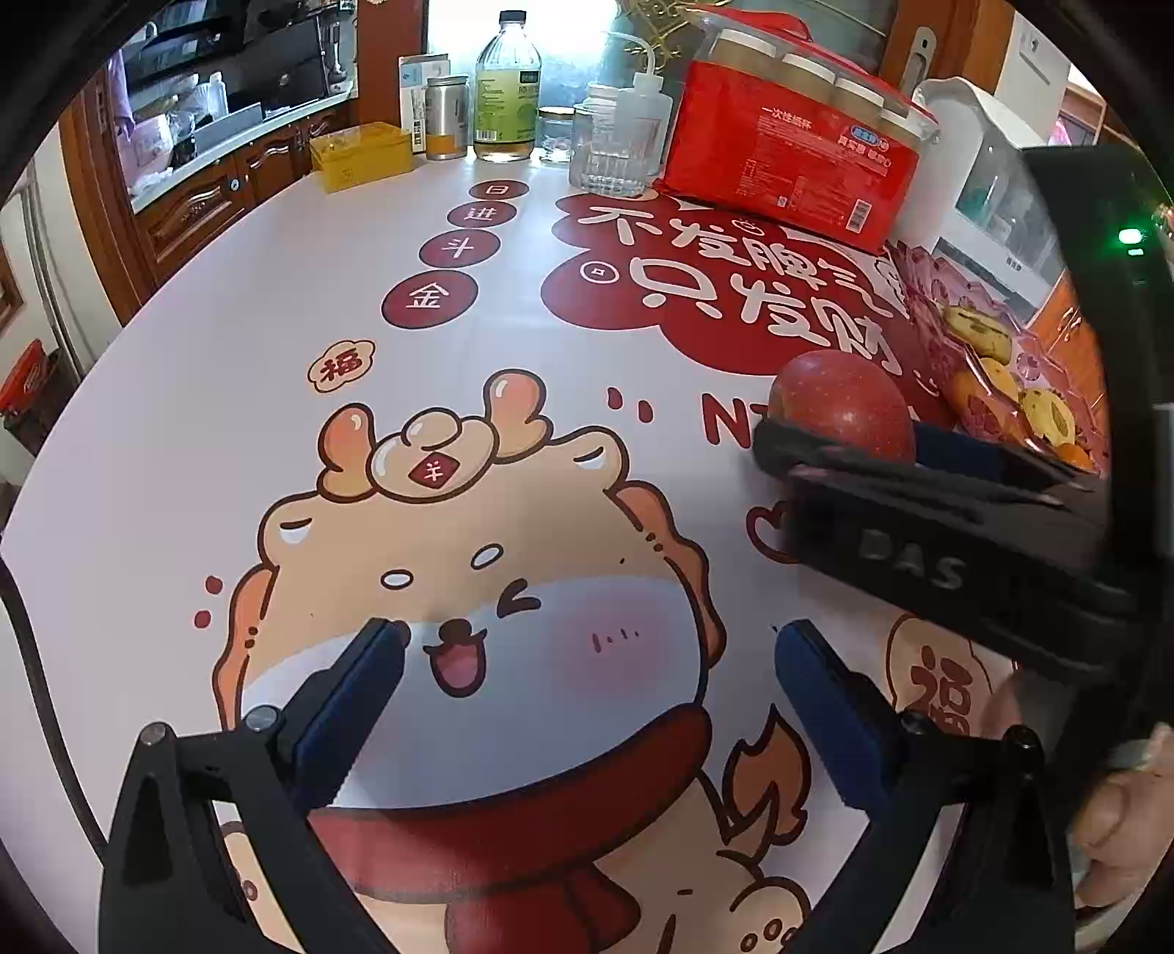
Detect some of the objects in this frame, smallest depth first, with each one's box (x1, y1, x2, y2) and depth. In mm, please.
1. red plastic cup package: [663, 62, 918, 254], 306 mm
2. yellow box: [310, 122, 413, 192], 330 mm
3. small glass jar: [537, 106, 575, 164], 371 mm

